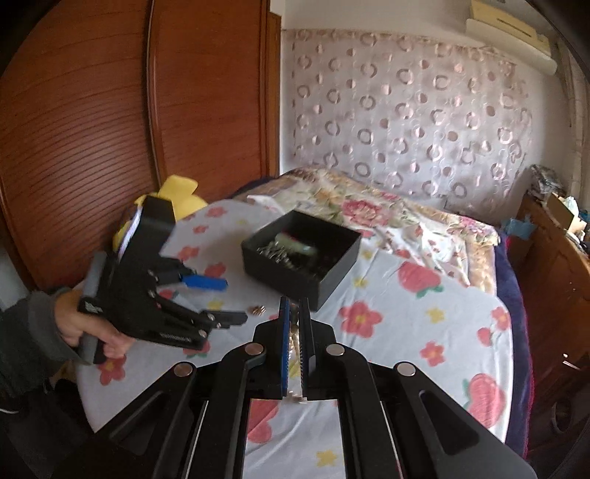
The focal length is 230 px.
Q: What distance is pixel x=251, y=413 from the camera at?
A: It's roughly 174 mm from the lens.
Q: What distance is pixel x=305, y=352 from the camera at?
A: It's roughly 81 mm from the lens.
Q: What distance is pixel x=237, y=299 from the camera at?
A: It's roughly 297 mm from the lens.
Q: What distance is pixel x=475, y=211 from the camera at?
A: It's roughly 1501 mm from the lens.
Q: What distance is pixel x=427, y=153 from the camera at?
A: It's roughly 1571 mm from the lens.
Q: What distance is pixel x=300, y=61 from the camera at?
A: It's roughly 1645 mm from the lens.
